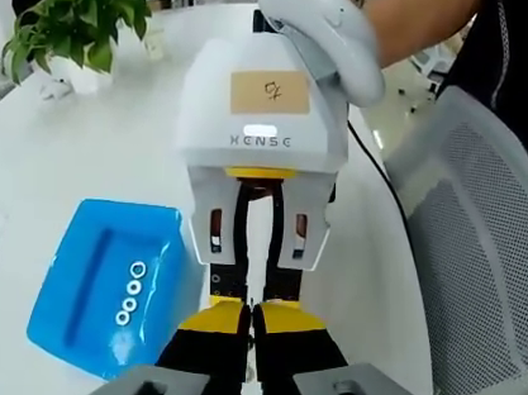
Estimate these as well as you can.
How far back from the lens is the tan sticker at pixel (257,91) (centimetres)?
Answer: 8.4cm
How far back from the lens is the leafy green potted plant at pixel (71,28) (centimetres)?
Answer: 38.9cm
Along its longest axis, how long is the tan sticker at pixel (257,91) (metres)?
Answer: 0.025m
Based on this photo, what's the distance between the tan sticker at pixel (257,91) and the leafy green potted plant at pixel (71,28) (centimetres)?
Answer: 55.6cm
